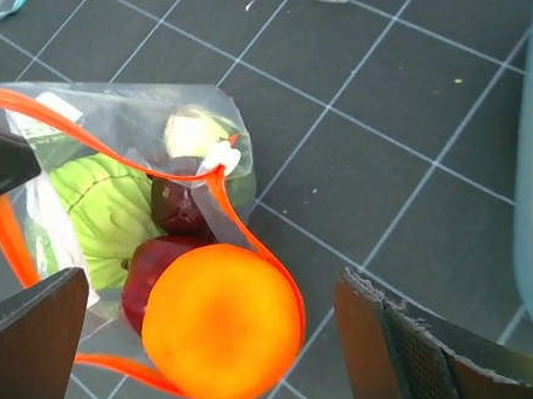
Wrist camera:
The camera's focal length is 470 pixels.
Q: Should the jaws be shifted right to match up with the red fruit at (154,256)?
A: no
